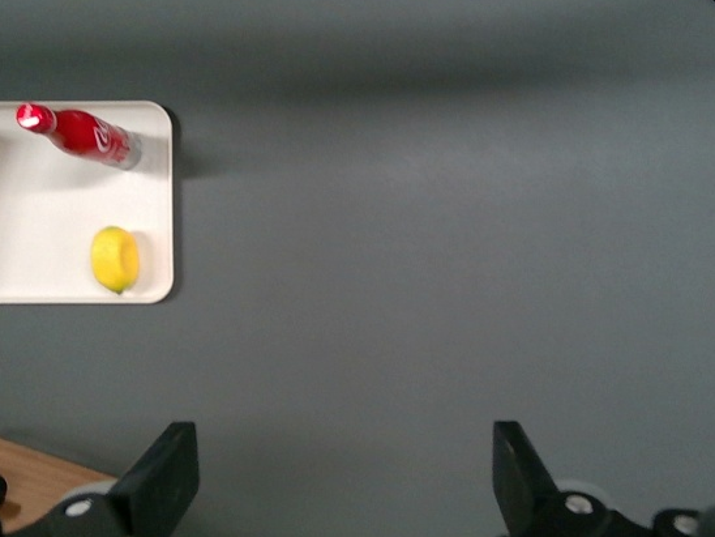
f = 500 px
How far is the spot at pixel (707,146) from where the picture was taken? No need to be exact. 0.67 m.
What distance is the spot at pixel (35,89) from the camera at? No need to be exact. 0.67 m.
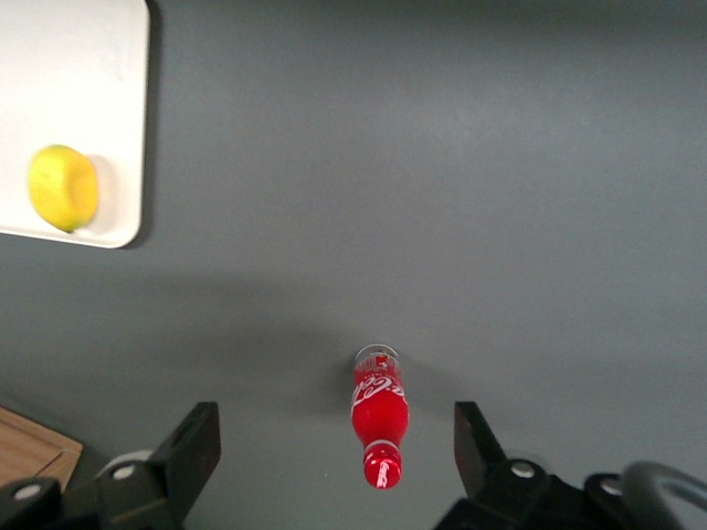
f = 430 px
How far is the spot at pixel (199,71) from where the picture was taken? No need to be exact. 0.42 m.
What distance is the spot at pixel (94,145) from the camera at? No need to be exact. 0.43 m.
